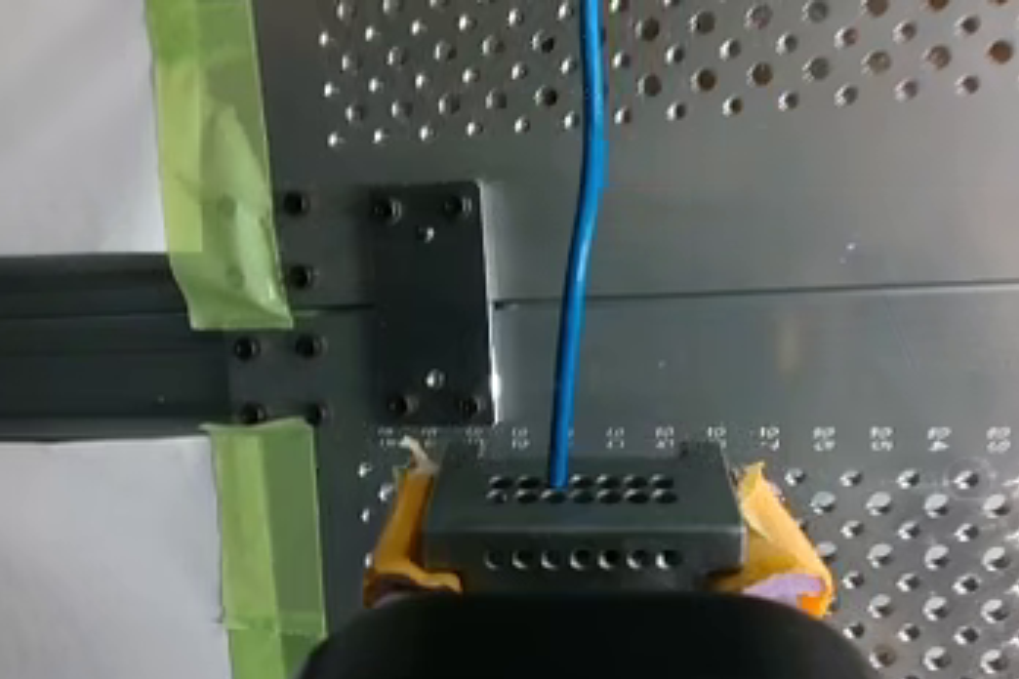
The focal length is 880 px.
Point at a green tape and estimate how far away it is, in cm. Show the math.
Location: (203, 30)
Endpoints: (161, 171), (269, 157)
Apparent size = √((269 - 161)² + (171 - 157)²) = 109 px
True size ≈ 4.9 cm
Depth = focal length · true size / apparent size = 880 · 4.9 / 109 = 39.6 cm
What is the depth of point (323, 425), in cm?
38.2
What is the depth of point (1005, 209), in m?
0.31
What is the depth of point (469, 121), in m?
0.35
